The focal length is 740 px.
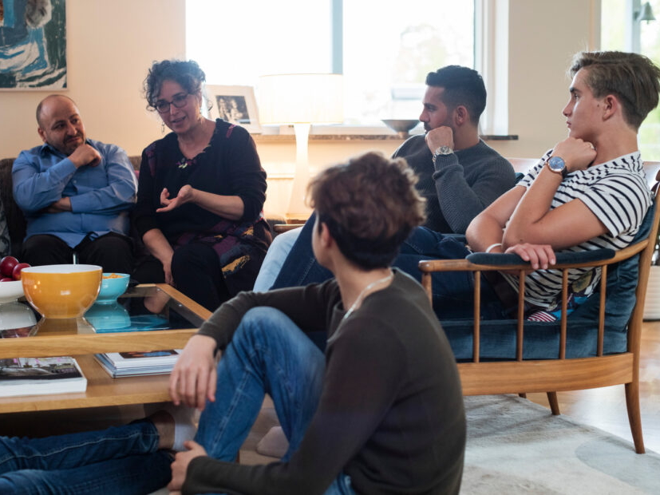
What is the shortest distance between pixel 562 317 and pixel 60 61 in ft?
8.94

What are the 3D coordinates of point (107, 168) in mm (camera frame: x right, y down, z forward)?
(-955, -341, 3158)

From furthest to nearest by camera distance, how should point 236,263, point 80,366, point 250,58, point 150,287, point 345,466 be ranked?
point 250,58 → point 236,263 → point 150,287 → point 80,366 → point 345,466

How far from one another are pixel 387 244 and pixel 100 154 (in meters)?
2.37

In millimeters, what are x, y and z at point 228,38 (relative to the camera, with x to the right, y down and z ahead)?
(-561, -1154, 4080)

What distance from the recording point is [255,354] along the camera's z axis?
1194 mm

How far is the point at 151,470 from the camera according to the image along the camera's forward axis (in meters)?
1.61

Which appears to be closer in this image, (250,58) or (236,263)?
(236,263)

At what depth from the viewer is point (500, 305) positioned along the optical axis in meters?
2.00

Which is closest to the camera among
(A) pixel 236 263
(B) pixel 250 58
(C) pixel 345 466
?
(C) pixel 345 466

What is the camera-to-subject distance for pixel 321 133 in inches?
161

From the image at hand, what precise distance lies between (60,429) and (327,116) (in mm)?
1974

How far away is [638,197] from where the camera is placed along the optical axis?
1.82 m

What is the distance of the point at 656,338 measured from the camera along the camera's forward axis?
363cm

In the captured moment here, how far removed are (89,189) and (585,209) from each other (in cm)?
209

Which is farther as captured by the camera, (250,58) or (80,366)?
(250,58)

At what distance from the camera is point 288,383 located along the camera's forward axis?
117 cm

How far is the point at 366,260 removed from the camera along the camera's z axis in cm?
110

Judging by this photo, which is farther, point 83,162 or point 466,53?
point 466,53

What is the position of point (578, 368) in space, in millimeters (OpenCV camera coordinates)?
(630, 307, 1881)

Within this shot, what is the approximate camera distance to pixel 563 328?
6.04ft

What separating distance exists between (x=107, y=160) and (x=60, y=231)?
381mm

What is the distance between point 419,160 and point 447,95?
0.82ft
